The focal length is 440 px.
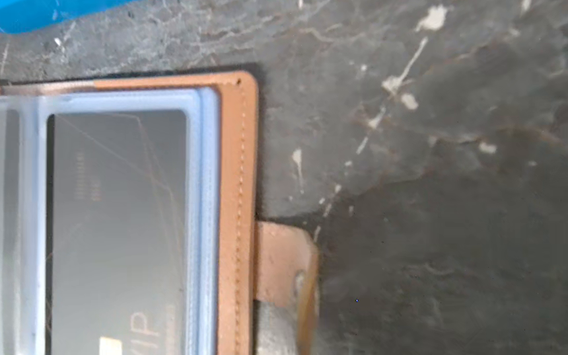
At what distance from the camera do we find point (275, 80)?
133mm

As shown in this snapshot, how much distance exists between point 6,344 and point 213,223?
94 millimetres

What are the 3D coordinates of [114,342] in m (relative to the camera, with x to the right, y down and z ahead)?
(-0.056, 0.050, 0.138)

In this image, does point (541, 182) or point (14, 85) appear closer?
point (541, 182)

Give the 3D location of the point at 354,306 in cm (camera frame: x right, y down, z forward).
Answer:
(1.8, 3.3, 12.8)

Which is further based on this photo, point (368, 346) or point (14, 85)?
point (14, 85)

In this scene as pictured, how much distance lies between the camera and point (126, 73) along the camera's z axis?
0.477 feet

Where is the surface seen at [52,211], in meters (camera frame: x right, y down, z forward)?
(-0.081, 0.011, 0.143)

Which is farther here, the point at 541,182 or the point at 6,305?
the point at 6,305

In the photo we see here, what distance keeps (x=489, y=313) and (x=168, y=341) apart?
8.8 centimetres

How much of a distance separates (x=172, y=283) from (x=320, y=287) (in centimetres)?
4.4

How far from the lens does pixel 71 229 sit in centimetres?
14.1

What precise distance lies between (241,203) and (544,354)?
8.1 centimetres

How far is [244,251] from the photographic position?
12.8 cm

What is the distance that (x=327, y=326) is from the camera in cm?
13.0

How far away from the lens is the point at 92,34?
0.15m

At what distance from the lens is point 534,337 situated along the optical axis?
0.12m

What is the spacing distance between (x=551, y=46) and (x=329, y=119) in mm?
53

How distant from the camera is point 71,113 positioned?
0.14 meters

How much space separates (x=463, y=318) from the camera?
12.3cm

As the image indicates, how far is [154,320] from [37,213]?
56 mm
